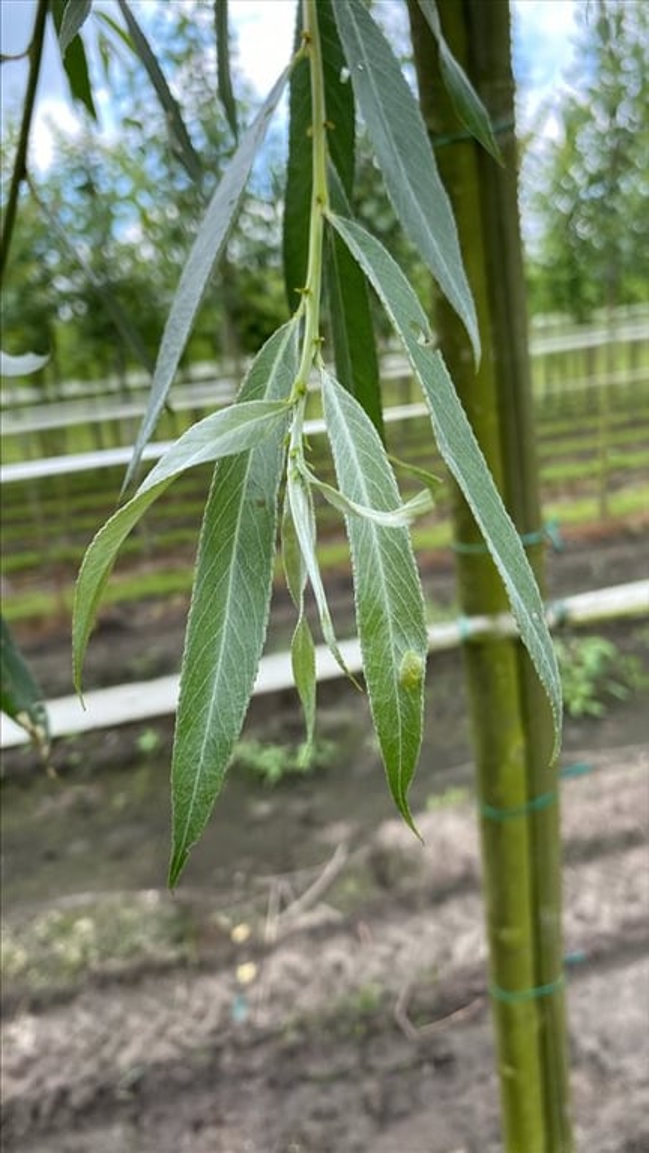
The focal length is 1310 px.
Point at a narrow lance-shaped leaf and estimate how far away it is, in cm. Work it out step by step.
Pixel: (229, 602)
Opposite edges: (175, 882), (283, 328)
Span in pixels = √((283 - 175)² + (882 - 328)²) = 564 px
Actual span ≈ 9.5 cm
Depth = focal length × actual span / span in pixels = 1310 × 9.5 / 564 = 22.1 cm
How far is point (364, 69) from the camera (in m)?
0.253
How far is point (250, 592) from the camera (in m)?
0.222
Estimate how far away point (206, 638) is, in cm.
21.7
